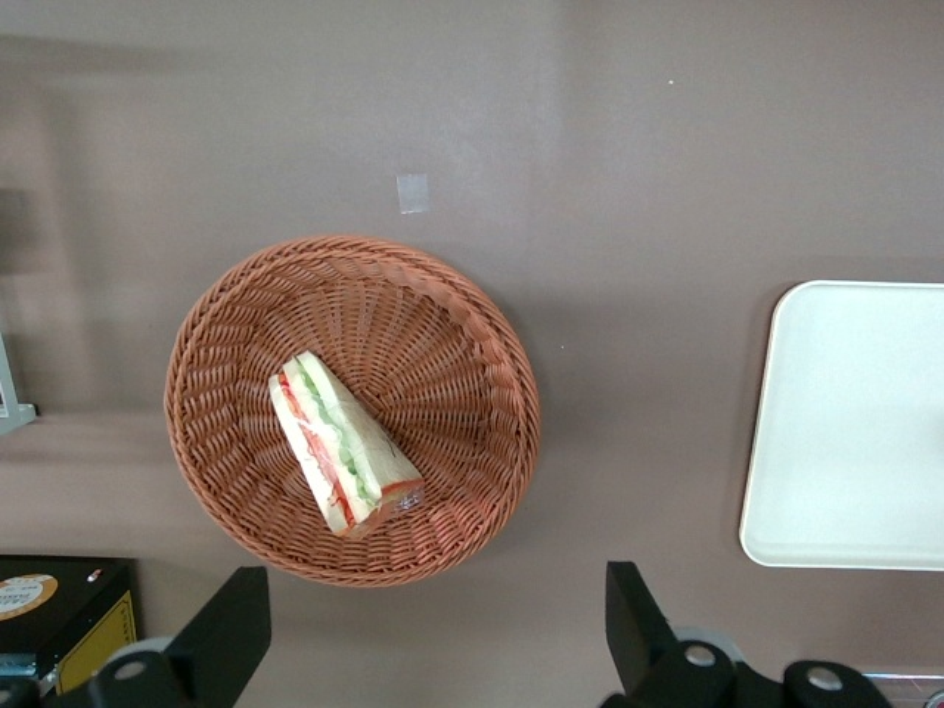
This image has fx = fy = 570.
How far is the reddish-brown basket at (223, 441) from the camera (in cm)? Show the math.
True span ≈ 29.4 cm
Edge pixels: (165, 411), (539, 411)
Apparent span = 539 - 165 = 374 px
Distance = focal length · true span / apparent span = 570 · 29.4 / 374 = 44.8 cm
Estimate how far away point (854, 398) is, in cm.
49.4
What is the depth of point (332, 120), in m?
0.45
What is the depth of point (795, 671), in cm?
9.5
